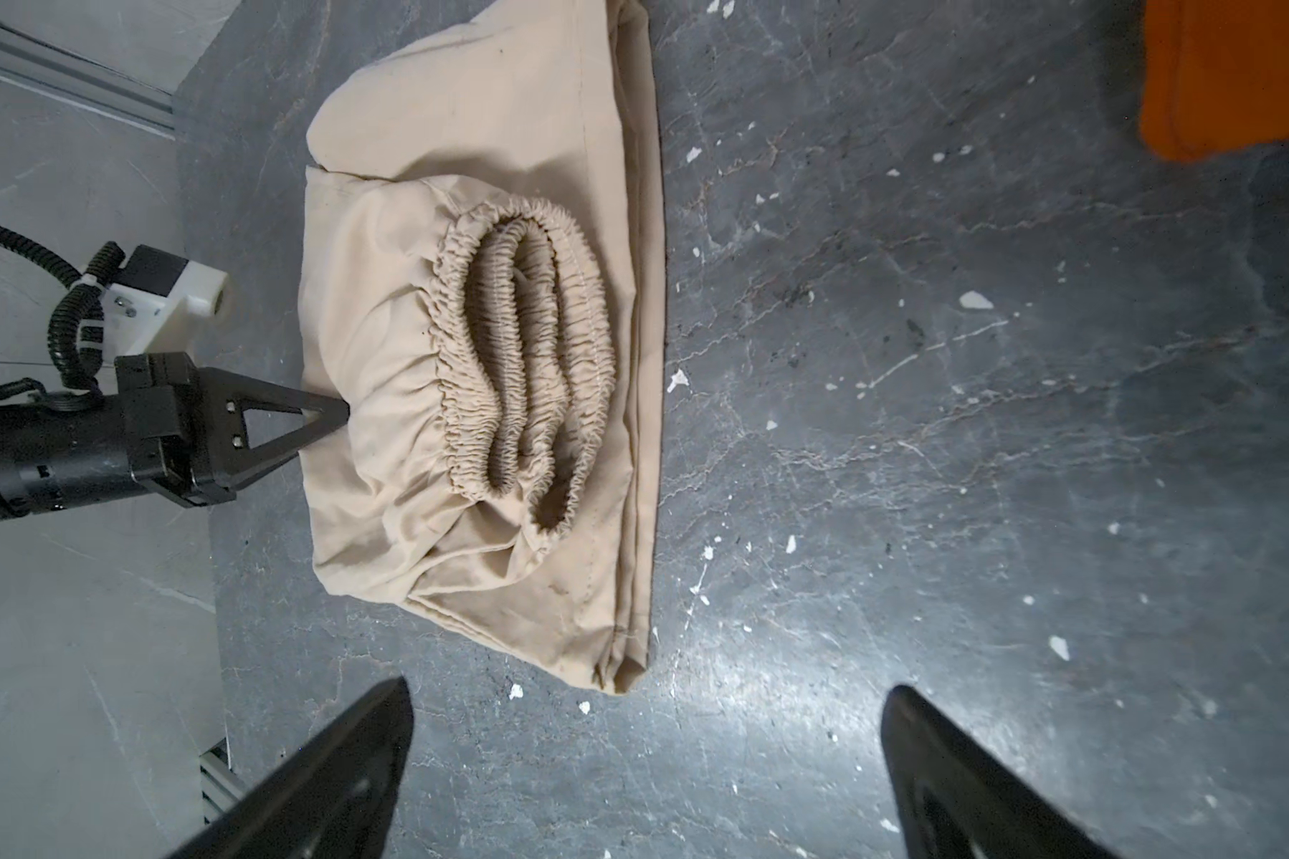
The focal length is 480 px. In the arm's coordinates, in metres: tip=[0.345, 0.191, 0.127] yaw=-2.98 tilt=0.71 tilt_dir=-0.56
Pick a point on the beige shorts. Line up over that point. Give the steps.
Beige shorts: at (406, 448)
Where the gripper would land: (802, 558)
Offset right in the image ≈ -0.188 m
Offset up in the image ≈ 0.038 m
Image right, in the arm's axes = (cos(yaw), sin(yaw)) = (cos(-2.98), sin(-2.98)) = (-0.987, -0.161)
Image up, in the arm's axes = (-sin(yaw), cos(yaw)) = (0.161, -0.987)
Move = offset right × image right + offset up × image up = -0.188 × (-0.987, -0.161) + 0.038 × (0.161, -0.987) = (0.192, -0.007) m
Goal = tip + move = (0.345, 0.191) + (0.192, -0.007) = (0.537, 0.184) m
Length of the move = √(0.192² + (-0.007)²) = 0.192 m
Lined up already (within 0.02 m)? 0.192 ≥ 0.02, so no
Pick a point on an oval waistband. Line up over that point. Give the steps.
Oval waistband: at (525, 357)
Where the gripper would land: (802, 558)
Offset right in the image ≈ -0.115 m
Offset up in the image ≈ 0.079 m
Image right, in the arm's axes = (cos(yaw), sin(yaw)) = (cos(-2.98), sin(-2.98)) = (-0.987, -0.161)
Image up, in the arm's axes = (-sin(yaw), cos(yaw)) = (0.161, -0.987)
Move = offset right × image right + offset up × image up = -0.115 × (-0.987, -0.161) + 0.079 × (0.161, -0.987) = (0.126, -0.059) m
Goal = tip + move = (0.345, 0.191) + (0.126, -0.059) = (0.471, 0.132) m
Length of the move = √(0.126² + (-0.059)²) = 0.139 m
Lined up already (within 0.02 m)? 0.139 ≥ 0.02, so no
